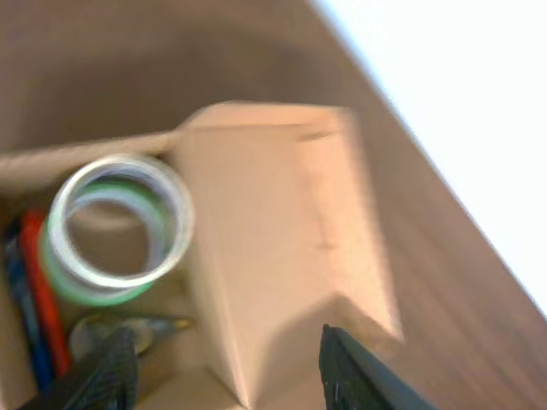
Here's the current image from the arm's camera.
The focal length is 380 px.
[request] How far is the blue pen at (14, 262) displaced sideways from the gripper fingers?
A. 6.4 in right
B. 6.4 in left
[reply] B
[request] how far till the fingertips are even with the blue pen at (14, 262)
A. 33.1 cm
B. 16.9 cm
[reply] B
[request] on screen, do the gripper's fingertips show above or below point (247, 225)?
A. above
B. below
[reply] B
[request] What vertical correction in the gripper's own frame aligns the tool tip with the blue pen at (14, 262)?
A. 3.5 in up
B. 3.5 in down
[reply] B
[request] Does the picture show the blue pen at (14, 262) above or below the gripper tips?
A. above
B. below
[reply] A
